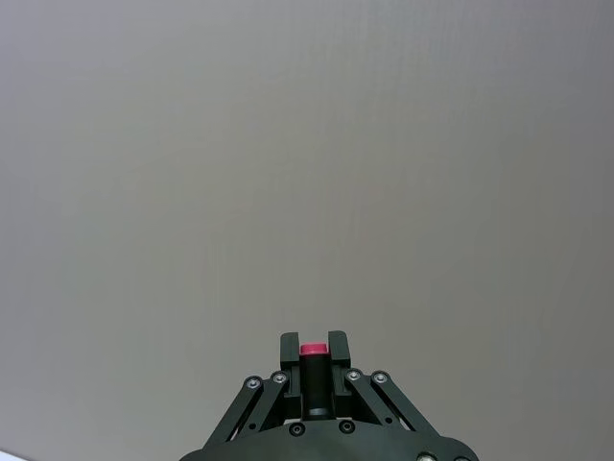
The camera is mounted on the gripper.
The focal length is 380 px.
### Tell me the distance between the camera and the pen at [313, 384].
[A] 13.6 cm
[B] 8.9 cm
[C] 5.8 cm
A

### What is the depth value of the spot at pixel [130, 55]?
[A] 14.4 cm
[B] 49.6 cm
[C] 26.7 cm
C

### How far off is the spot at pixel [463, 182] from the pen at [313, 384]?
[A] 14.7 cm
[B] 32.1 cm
A

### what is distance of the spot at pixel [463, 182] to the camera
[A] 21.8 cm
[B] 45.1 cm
A

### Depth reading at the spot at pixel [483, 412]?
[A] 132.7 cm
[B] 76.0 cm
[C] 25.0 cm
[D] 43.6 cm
C

